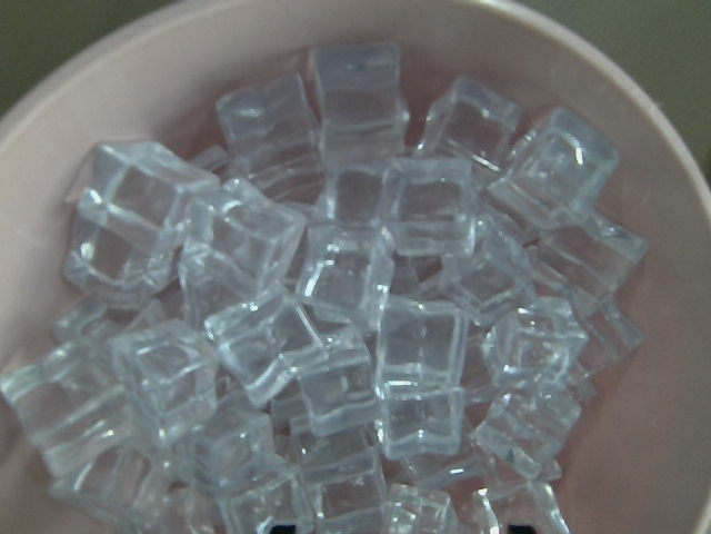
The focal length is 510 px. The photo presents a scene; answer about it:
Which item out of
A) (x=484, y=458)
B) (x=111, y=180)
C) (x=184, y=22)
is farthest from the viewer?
(x=484, y=458)

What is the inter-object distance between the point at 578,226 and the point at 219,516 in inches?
5.43

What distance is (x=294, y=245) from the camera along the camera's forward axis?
13.8cm

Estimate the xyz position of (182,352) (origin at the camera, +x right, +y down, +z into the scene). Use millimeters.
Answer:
(-47, 23, 138)

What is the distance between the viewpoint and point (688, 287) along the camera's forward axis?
0.468 feet

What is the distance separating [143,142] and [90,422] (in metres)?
0.074

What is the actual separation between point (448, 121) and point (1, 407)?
0.134 m

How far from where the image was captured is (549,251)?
0.149m

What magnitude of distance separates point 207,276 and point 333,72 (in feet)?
0.204

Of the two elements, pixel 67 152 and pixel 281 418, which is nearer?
pixel 67 152

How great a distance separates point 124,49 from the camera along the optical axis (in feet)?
0.313

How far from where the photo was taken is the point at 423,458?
0.551 ft

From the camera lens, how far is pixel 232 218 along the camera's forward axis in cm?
13.3

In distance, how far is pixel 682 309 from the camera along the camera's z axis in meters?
0.146

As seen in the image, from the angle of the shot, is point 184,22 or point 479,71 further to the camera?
point 479,71

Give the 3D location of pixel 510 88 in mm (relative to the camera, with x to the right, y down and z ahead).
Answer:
(39, -45, 131)

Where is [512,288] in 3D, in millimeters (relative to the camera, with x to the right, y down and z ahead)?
(45, 7, 150)

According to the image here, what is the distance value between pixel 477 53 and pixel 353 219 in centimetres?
5.1

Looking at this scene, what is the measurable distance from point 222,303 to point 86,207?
41mm

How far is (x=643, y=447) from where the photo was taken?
15.8 cm

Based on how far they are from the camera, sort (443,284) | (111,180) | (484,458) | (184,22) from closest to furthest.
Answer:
(184,22) → (111,180) → (443,284) → (484,458)

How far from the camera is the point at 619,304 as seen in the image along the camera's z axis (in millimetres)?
160

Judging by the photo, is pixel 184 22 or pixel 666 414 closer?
pixel 184 22
